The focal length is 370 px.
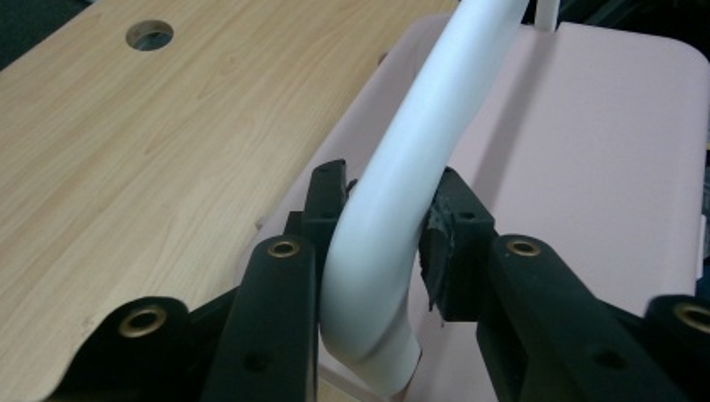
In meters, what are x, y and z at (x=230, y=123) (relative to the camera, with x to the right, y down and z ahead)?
(-0.122, -0.076, 0.364)

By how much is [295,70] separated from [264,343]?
386mm

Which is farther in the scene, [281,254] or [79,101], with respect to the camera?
[79,101]

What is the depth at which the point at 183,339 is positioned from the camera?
2.36 inches

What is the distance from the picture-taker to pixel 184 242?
0.997 feet

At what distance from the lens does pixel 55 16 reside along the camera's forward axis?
130.0 centimetres

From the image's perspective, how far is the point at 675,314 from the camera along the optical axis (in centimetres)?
6.3

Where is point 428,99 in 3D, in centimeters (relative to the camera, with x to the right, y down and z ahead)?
(1.9, -2.7, 9.7)

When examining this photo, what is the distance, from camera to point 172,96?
0.37 meters

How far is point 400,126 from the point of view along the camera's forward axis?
0.10 m

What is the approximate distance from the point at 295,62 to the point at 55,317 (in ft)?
1.03

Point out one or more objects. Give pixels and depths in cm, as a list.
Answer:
- handle (395, 208): 8.8 cm

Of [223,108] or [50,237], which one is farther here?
[223,108]

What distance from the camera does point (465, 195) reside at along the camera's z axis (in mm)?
95

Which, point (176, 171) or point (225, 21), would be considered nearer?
point (176, 171)

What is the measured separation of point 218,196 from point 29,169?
168 millimetres

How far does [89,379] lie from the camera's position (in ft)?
0.17

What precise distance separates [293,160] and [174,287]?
0.15m
